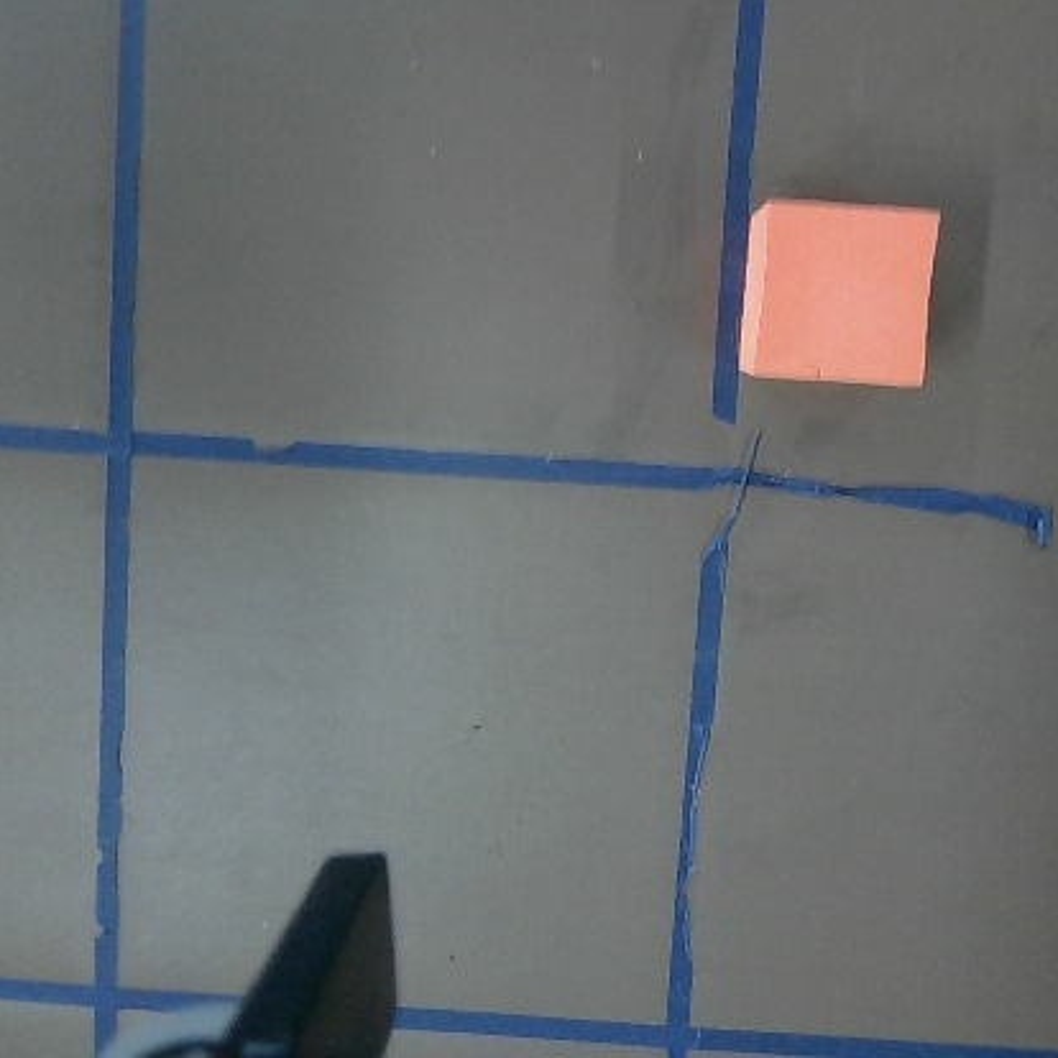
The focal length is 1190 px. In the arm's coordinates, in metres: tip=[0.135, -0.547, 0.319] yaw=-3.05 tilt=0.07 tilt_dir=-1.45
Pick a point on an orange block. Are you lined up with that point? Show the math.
Orange block: pixel (836, 302)
Spot straight below the gripper: (696, 559)
Error right in the picture ≈ 0.050 m
Error up in the picture ≈ 0.098 m
Picture right, in the arm's axes = (cos(yaw), sin(yaw)) = (cos(-3.05), sin(-3.05)) = (-0.996, -0.091)
Picture up, in the arm's axes = (-sin(yaw), cos(yaw)) = (0.091, -0.996)
Move = error right × picture right + error up × picture up = 0.050 × (-0.996, -0.091) + 0.098 × (0.091, -0.996) = (-0.041, -0.102) m
Target = tip + move = (0.135, -0.547) + (-0.041, -0.102) = (0.094, -0.649) m
Length of the move = √((-0.041)² + (-0.102)²) = 0.110 m
Lined up (within 0.02 m)? 0.110 ≥ 0.02, so no
